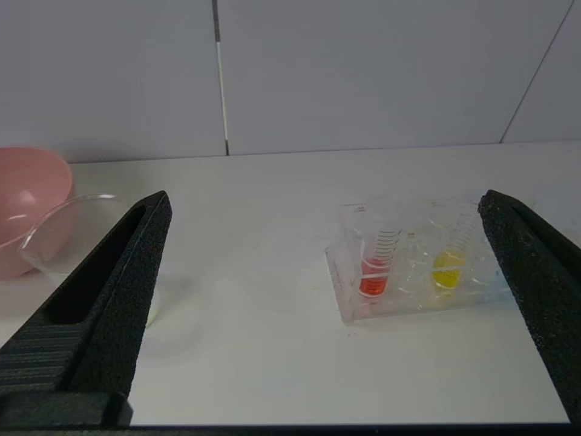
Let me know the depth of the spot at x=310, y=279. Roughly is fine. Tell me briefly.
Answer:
Somewhere near 40 cm.
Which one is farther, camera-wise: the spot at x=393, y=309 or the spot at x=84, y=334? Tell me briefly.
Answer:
The spot at x=393, y=309.
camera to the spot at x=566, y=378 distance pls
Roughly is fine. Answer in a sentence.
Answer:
That's 8 cm.
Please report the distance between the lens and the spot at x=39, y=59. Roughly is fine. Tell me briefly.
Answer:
Around 40 cm.
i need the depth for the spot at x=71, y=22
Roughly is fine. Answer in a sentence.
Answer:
Its depth is about 38 cm.
